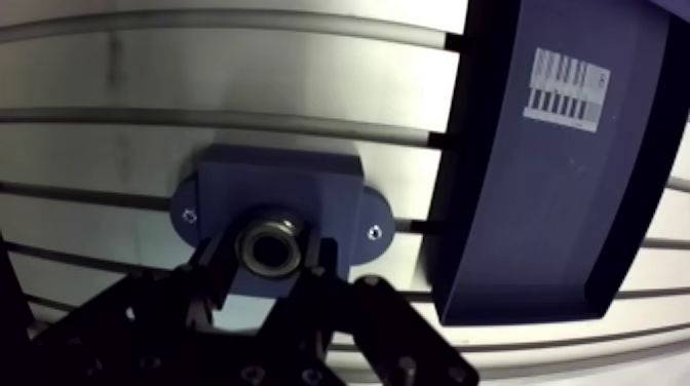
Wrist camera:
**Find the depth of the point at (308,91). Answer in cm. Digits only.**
17.7

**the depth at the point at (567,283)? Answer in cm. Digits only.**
23.0

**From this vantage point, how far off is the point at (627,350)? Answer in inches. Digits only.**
11.3

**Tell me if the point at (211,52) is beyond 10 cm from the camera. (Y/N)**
Y

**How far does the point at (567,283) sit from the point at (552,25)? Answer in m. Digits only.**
0.167

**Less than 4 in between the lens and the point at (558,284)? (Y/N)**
N

